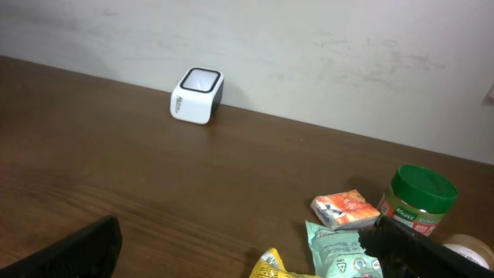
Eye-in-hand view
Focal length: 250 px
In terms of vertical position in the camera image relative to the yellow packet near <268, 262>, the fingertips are further up.
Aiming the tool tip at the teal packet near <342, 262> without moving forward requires 0.096 meters to the right and 0.142 meters down.
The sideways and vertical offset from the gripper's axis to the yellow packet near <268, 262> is 0.022 meters to the right and 0.135 meters down.
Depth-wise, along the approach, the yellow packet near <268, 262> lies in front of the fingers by 0.096 meters.
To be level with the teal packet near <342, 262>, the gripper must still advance 0.102 meters.
